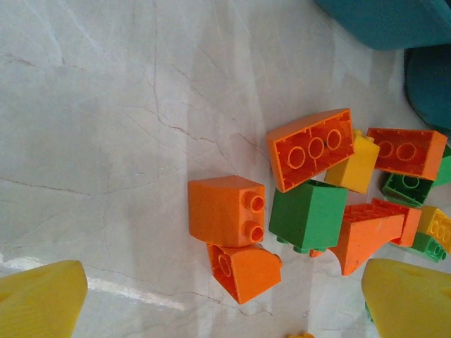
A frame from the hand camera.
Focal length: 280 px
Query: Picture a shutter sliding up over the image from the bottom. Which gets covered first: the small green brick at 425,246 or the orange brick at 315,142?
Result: The small green brick.
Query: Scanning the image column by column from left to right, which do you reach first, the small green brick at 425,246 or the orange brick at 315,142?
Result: The orange brick.
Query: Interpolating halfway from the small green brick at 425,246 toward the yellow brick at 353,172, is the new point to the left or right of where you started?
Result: Left.
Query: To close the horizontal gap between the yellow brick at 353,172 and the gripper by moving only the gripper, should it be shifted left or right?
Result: Right.
